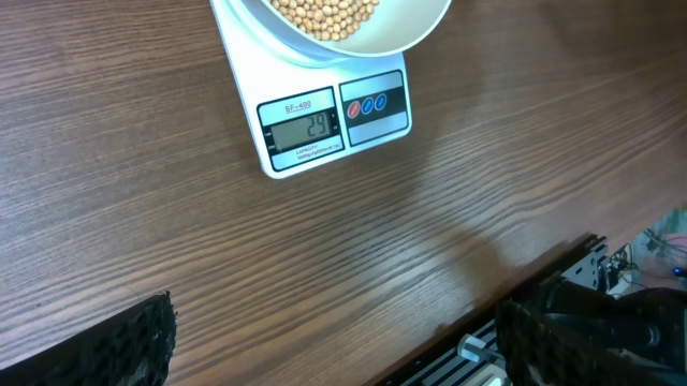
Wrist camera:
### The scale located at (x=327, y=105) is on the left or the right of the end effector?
Left, that's it.

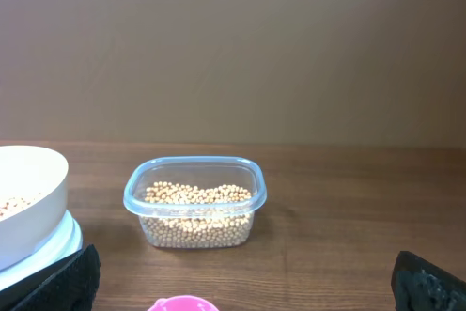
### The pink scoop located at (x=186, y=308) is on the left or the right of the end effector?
Left, that's it.

